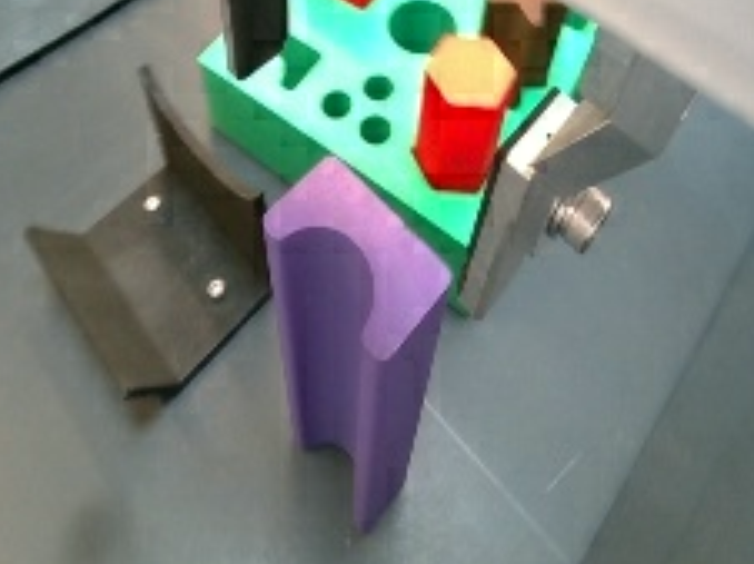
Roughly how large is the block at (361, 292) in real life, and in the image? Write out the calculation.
True span ≈ 14.3 cm
Edges: (345, 169), (390, 500)
Span in the image = sqrt((390 - 345)^2 + (500 - 169)^2) = 334 px
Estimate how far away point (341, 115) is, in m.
0.372
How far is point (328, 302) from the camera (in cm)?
20.8
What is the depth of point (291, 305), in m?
0.205
